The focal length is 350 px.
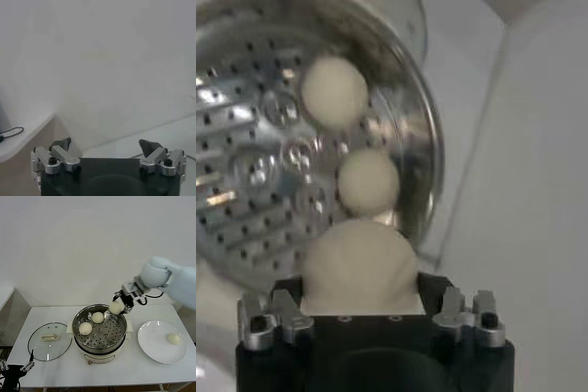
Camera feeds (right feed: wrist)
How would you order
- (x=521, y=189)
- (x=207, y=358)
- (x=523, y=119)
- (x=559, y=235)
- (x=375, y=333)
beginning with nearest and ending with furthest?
(x=375, y=333) < (x=207, y=358) < (x=559, y=235) < (x=521, y=189) < (x=523, y=119)

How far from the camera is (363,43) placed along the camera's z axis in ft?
1.275

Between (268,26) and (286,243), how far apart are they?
23.2 centimetres

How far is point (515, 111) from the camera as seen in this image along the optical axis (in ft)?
2.387

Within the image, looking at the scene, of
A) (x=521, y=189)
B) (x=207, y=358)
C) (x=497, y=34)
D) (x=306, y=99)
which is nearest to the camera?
(x=306, y=99)

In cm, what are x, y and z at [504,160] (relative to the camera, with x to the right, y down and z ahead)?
(20.2, -6.5, 68.0)

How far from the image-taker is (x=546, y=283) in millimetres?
488

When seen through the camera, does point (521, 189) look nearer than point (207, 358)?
No

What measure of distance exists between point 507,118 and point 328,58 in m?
0.461

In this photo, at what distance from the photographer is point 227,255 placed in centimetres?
32.6

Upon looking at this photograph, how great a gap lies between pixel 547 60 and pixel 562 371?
1.846 ft

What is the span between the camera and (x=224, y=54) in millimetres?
341

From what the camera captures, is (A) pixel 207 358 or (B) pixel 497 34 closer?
(A) pixel 207 358

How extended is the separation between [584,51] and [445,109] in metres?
0.247

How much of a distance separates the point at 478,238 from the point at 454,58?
0.349 m

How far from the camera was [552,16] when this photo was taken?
78.9 centimetres

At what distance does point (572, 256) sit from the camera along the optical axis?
480 millimetres

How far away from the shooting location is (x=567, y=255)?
1.594 feet

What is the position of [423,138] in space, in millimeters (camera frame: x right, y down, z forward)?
(33, -64, 401)

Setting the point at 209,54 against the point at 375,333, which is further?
the point at 209,54

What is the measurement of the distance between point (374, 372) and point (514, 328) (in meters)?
0.416

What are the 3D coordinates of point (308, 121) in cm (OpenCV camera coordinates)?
(-9.2, -8.1, 37.9)

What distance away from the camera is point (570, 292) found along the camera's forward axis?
0.456 meters
